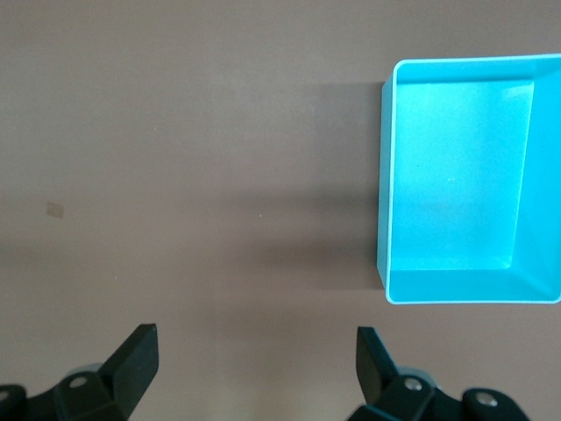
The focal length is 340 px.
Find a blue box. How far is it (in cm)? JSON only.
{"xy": [470, 221], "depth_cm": 54.0}
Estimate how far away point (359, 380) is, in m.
0.14
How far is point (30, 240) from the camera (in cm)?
57.8
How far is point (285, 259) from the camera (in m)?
0.56
